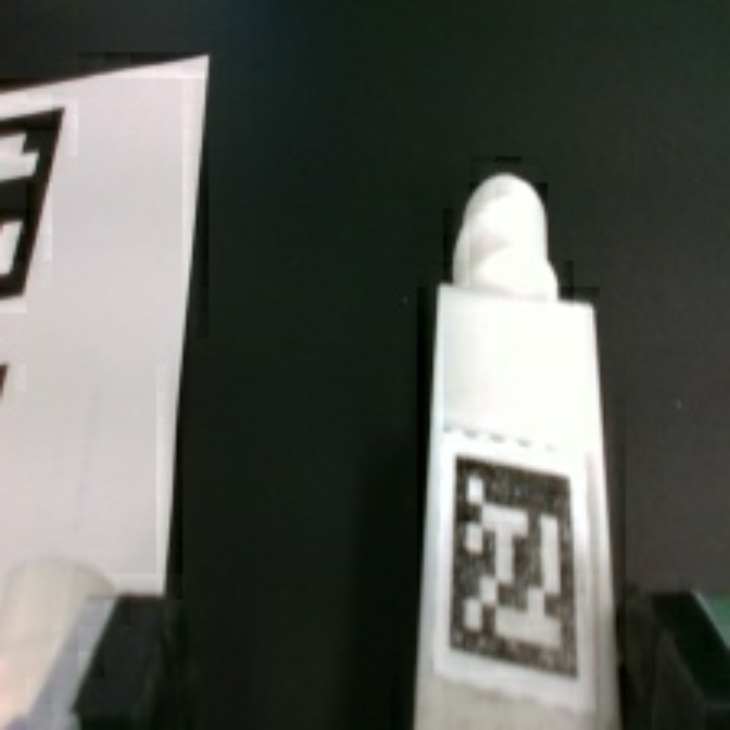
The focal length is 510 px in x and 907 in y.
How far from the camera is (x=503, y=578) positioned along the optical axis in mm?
83

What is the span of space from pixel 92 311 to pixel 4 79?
83mm

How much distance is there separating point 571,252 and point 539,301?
5.3cm

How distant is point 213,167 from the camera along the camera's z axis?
0.548 ft

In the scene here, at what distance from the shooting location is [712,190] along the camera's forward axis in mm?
155

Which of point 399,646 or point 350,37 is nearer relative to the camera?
point 399,646

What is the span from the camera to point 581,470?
3.49 inches

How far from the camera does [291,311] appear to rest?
0.477 ft

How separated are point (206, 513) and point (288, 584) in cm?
2.4

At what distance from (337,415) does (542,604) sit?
0.064 meters

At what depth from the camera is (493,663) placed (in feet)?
0.257

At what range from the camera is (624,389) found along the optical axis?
132 millimetres

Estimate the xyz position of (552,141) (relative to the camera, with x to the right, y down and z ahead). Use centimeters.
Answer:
(5.8, -3.9, 16.4)

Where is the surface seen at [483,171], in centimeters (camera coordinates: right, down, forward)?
(3.6, -3.3, 16.1)

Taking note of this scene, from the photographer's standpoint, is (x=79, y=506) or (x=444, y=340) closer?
(x=444, y=340)

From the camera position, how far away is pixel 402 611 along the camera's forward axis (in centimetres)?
11.5

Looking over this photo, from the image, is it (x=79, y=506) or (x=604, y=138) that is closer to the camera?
(x=79, y=506)

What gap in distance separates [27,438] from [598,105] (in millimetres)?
177

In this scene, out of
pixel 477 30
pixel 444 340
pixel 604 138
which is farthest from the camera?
pixel 477 30

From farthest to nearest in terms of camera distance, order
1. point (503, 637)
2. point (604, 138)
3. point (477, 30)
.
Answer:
point (477, 30) > point (604, 138) > point (503, 637)

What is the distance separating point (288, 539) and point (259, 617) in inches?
0.47

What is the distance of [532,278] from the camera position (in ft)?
0.363

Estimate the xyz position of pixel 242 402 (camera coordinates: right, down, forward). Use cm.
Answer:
(-3.4, 0.6, 13.6)
